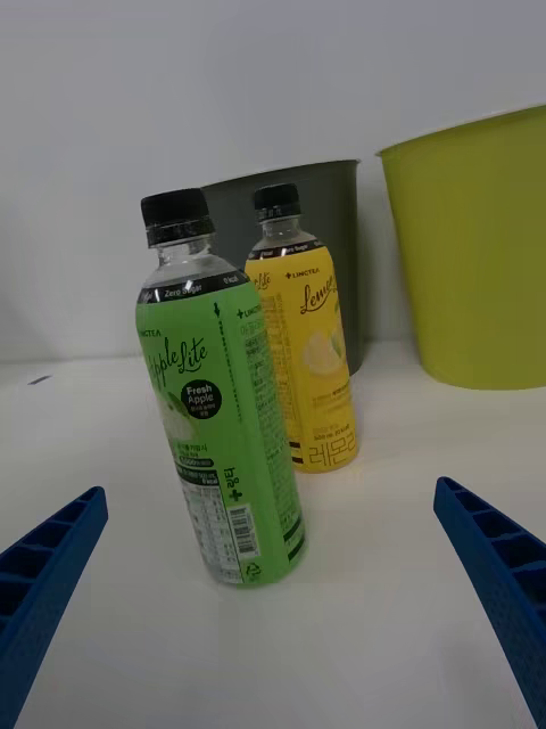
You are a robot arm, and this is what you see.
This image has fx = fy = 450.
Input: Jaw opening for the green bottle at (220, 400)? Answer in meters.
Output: 0.058m
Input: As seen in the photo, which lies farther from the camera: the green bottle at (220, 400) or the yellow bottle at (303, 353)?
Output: The yellow bottle
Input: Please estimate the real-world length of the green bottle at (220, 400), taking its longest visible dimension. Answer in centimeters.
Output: 20.3cm
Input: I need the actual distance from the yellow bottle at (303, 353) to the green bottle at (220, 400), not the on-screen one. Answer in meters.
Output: 0.113m
